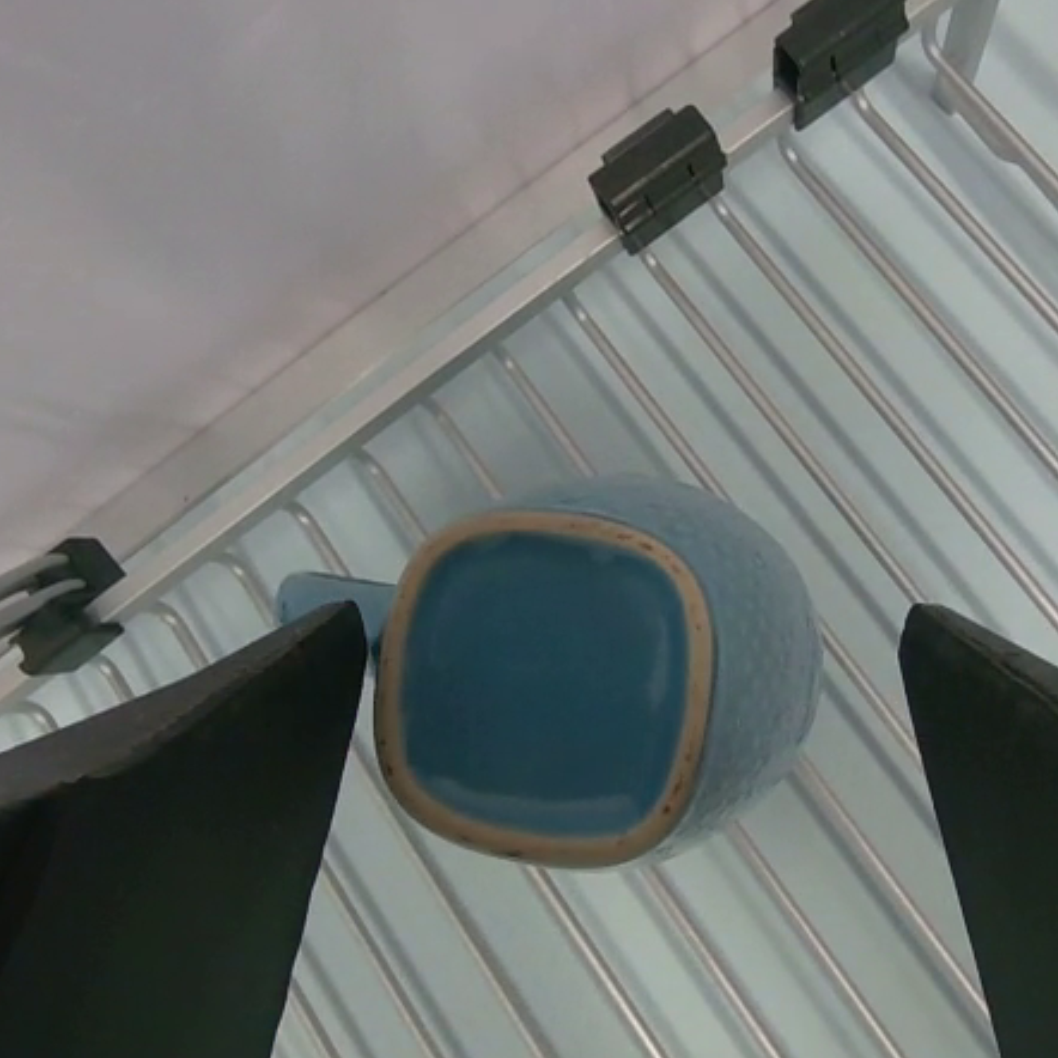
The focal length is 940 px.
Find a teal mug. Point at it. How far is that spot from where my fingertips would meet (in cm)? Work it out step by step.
Where the fingertips would meet: at (630, 624), depth ≈ 14.9 cm
Teal mug: at (556, 678), depth ≈ 13.6 cm
Forward = object depth - fingertip depth = 13.6 - 14.9 = -1.3 cm
Right of the fingertips ≈ -1.1 cm
Down from the fingertips ≈ 0.6 cm
Distance = √(forward² + right² + down²) = √((-1.3)² + (-1.1)² + 0.6²) = 1.8 cm
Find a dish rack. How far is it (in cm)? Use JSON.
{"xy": [1011, 417], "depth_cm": 27.5}
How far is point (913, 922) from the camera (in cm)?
25.8
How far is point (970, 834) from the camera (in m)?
0.12
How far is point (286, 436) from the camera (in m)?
0.30
